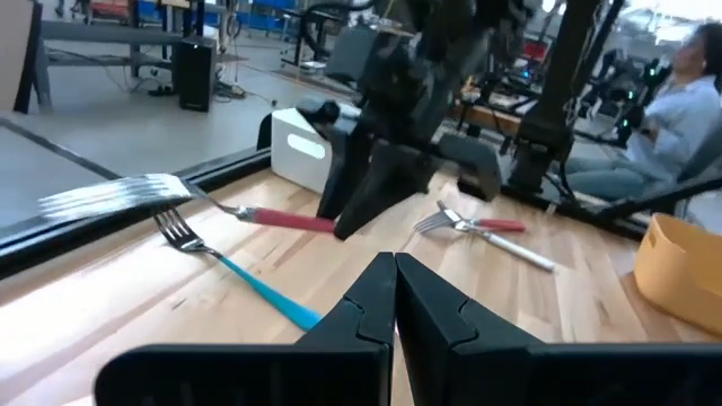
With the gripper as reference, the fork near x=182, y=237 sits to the left.
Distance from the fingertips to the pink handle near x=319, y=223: seventeen centimetres.
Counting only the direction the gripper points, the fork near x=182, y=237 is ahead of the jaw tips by twenty-two centimetres.
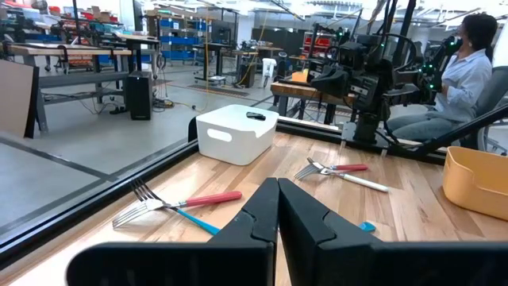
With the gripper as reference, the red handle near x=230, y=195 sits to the left.
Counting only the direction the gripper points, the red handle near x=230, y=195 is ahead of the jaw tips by twenty-seven centimetres.
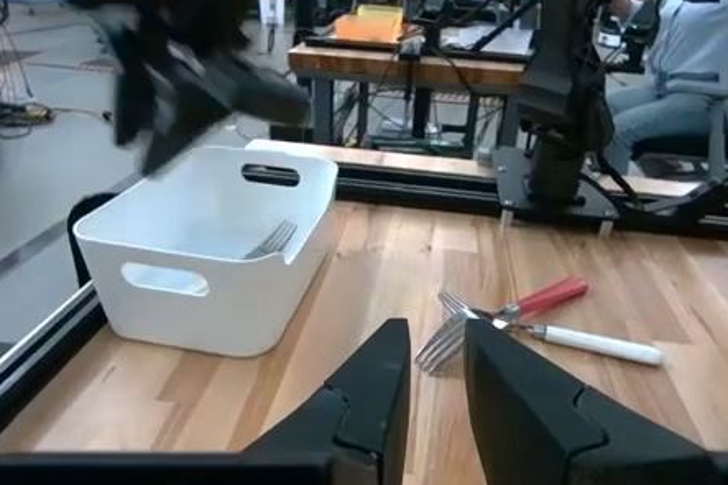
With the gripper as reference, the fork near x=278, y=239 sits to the left.
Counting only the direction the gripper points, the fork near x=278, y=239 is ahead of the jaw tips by thirty-seven centimetres.
